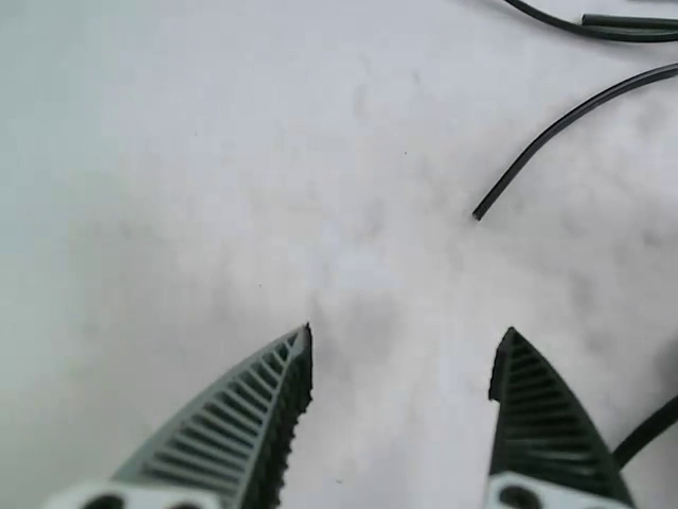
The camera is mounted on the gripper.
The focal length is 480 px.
the depth at the spot at column 368, row 41, in centimetres? Answer: Looking through the camera, the spot at column 368, row 41 is about 17.2 cm away.
Distance of the spot at column 358, row 399 from the lens, in centimetres? Answer: The range from the camera to the spot at column 358, row 399 is 15.4 cm.
Please compute the straight-line distance between the spot at column 202, row 388 and the spot at column 368, row 41. (in centimetres) Answer: The 3D distance between the spot at column 202, row 388 and the spot at column 368, row 41 comes to 13.3 cm.
Please tell me whether the spot at column 634, row 451 or the spot at column 117, row 143 is farther from the camera. Answer: As for the spot at column 634, row 451 and the spot at column 117, row 143, the farther away is the spot at column 117, row 143.
What is the depth value of the spot at column 341, row 143, in centimetres? Answer: The estimated depth of the spot at column 341, row 143 from the camera is 16.8 cm.
40 cm: is the spot at column 157, row 147 farther than that from the camera? Answer: No
The spot at column 634, row 451 is how far from the spot at column 358, row 399, in centimetres? Answer: The distance separating the spot at column 358, row 399 and the spot at column 634, row 451 is roughly 8.0 cm.
